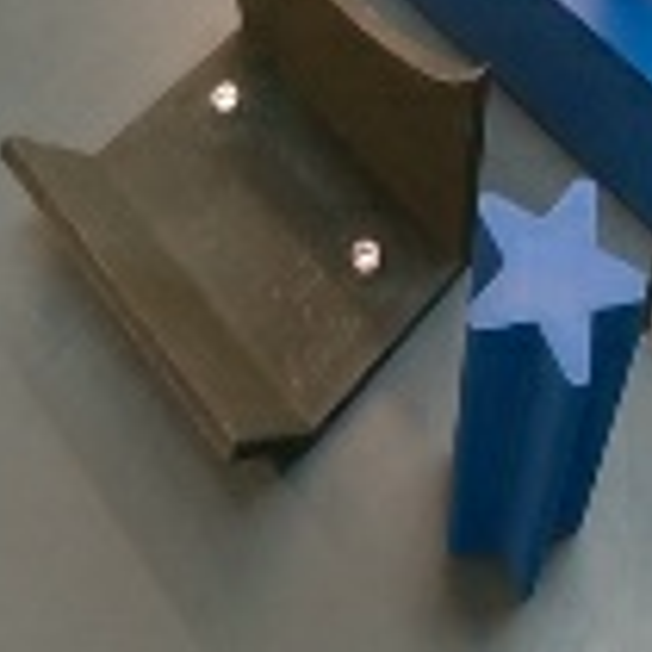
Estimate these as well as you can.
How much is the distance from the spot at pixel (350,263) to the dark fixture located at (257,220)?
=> 3.6 cm
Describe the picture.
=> A dark brown angled fixture with two shiny screws sits on a grey surface beside a blue star-shaped block, with part of another blue object in the top right corner.
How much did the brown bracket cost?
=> Can't tell from the photo.
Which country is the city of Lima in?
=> Peru
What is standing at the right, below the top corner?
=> A blue star-shaped block.
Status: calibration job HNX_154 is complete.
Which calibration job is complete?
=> HNX_154
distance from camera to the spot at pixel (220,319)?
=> That's 32.6 cm.
